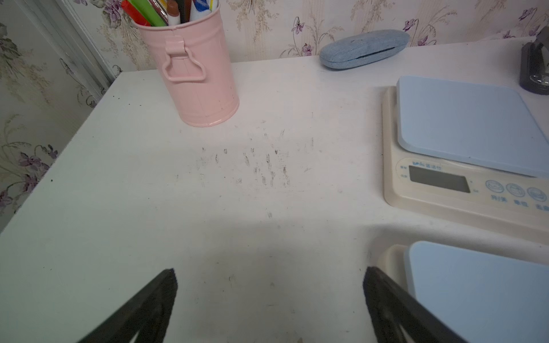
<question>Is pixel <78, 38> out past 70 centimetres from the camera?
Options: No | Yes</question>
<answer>No</answer>
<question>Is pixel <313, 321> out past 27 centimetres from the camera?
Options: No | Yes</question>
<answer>No</answer>
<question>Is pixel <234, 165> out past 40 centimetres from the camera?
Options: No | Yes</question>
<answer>No</answer>
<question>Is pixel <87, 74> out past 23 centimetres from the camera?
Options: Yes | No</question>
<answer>Yes</answer>
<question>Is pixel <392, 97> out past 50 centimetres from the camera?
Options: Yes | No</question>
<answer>No</answer>
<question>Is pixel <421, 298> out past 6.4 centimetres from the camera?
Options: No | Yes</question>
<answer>Yes</answer>
